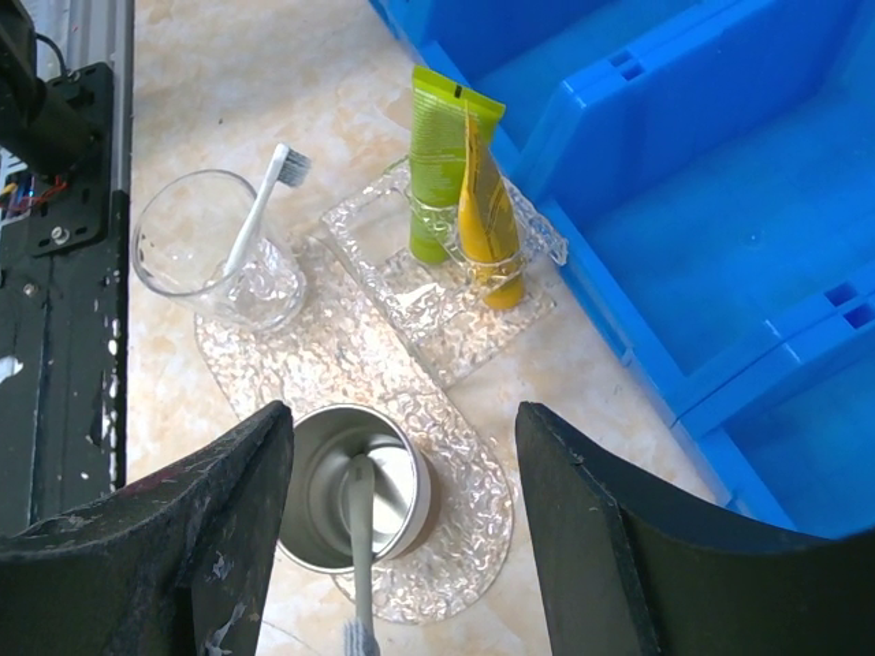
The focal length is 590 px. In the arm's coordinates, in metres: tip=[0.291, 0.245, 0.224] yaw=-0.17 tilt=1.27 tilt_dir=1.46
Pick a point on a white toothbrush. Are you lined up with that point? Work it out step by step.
White toothbrush: at (287, 171)
Going straight down, the gripper lands at: (486, 505)
Offset right in the picture ≈ -0.071 m
Offset up in the picture ≈ 0.133 m
Picture right, in the arm's axes = (cos(yaw), sin(yaw)) = (cos(-0.17), sin(-0.17)) = (0.986, -0.169)
Picture up, in the arm's axes = (-sin(yaw), cos(yaw)) = (0.169, 0.986)
Move = offset right × picture right + offset up × picture up = -0.071 × (0.986, -0.169) + 0.133 × (0.169, 0.986) = (-0.048, 0.143) m
New position = tip + move = (0.291, 0.245) + (-0.048, 0.143) = (0.243, 0.388) m
Length of the move = √((-0.048)² + 0.143²) = 0.151 m
Lined up (within 0.02 m)? 0.151 ≥ 0.02, so no
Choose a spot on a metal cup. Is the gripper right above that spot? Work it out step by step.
Metal cup: at (343, 431)
Going straight down, the gripper lands at: (486, 505)
Offset right in the picture ≈ -0.066 m
Offset up in the picture ≈ 0.032 m
Picture right, in the arm's axes = (cos(yaw), sin(yaw)) = (cos(-0.17), sin(-0.17)) = (0.986, -0.169)
Picture up, in the arm's axes = (-sin(yaw), cos(yaw)) = (0.169, 0.986)
Move = offset right × picture right + offset up × picture up = -0.066 × (0.986, -0.169) + 0.032 × (0.169, 0.986) = (-0.060, 0.043) m
New position = tip + move = (0.291, 0.245) + (-0.060, 0.043) = (0.231, 0.288) m
Length of the move = √((-0.060)² + 0.043²) = 0.074 m
Lined up (within 0.02 m)? 0.074 ≥ 0.02, so no
